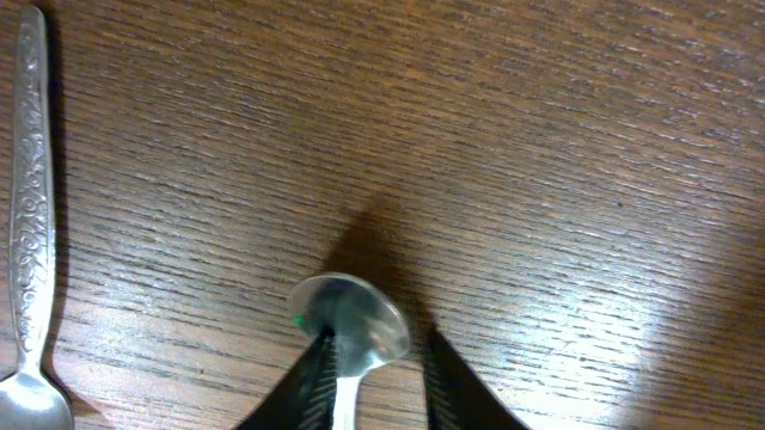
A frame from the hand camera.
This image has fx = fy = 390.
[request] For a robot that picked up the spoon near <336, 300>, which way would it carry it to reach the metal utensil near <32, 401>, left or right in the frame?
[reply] left
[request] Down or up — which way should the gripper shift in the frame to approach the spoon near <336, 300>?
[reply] up
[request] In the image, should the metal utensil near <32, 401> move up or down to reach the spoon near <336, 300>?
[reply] up
